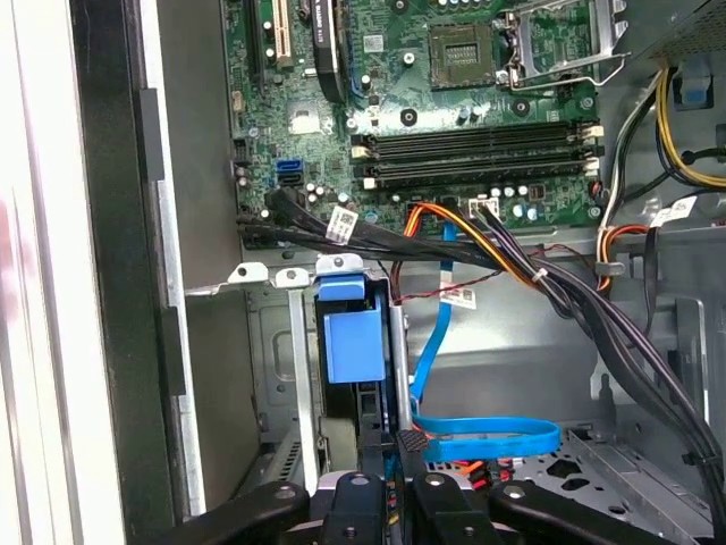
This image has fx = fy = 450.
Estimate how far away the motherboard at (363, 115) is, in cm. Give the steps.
True span ≈ 24.4 cm
Endpoints: (231, 115), (597, 115)
Apparent span = 597 - 231 = 366 px
Depth = focal length · true span / apparent span = 450 · 24.4 / 366 = 30.0 cm
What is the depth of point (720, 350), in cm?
19.6
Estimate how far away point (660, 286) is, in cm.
24.4
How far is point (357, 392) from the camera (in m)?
0.17
